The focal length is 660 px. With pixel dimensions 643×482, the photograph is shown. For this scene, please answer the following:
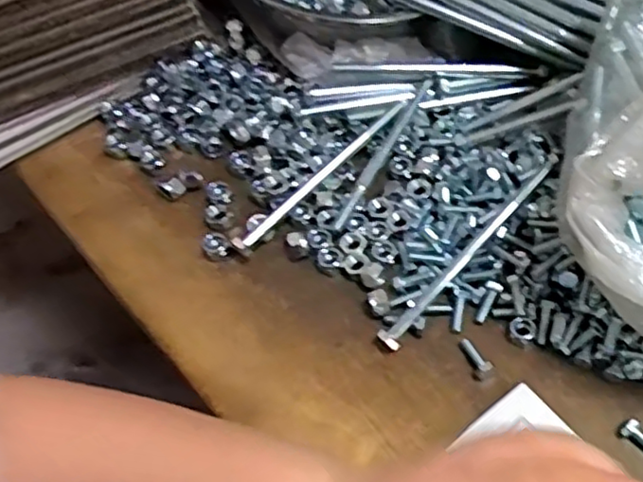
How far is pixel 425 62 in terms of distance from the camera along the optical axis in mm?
554

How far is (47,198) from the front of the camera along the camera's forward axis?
21.72 inches

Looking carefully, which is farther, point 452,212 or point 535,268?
point 452,212

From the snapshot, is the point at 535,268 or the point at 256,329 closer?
the point at 535,268

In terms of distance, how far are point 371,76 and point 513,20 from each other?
11.8cm

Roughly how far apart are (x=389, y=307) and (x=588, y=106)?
187 millimetres

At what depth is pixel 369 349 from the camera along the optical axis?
45.1 centimetres

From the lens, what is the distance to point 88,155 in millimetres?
597

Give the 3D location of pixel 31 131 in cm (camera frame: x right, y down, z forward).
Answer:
(-21.7, -7.9, 60.2)

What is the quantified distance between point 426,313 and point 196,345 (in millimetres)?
159

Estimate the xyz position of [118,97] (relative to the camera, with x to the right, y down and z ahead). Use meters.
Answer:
(-0.156, -0.111, 0.614)

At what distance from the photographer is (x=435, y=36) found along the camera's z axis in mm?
563

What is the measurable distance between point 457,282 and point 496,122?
5.52 inches

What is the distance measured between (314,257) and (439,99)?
0.169 metres

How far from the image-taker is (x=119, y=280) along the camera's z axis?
51.7cm

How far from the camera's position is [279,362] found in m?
0.462

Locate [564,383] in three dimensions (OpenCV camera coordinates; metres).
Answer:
(0.164, 0.095, 0.413)

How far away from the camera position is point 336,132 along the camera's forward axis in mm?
558

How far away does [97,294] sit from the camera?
3.354 feet

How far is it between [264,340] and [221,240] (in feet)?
0.291

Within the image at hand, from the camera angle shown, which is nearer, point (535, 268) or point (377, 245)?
point (535, 268)
